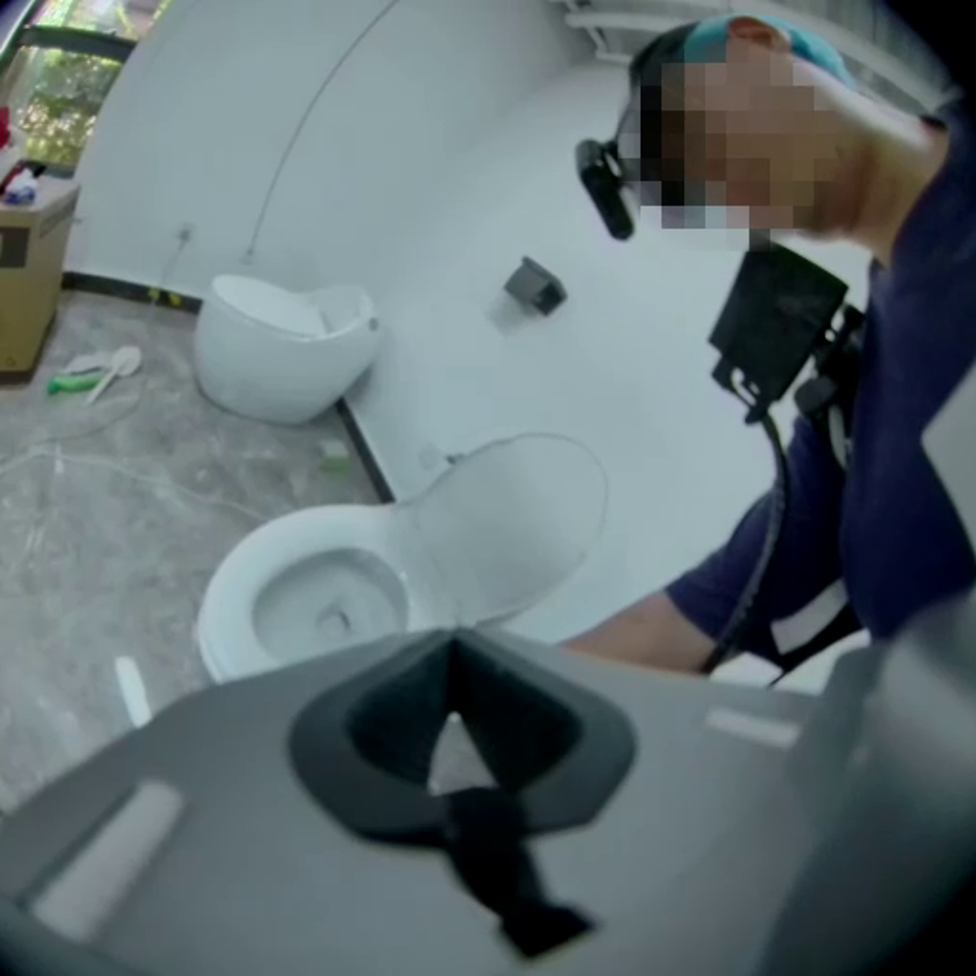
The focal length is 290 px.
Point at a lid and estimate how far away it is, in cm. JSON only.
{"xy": [515, 517], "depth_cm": 61.5}
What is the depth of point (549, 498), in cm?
58.4
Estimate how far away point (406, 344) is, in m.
1.204
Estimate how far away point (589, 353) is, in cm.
78.2
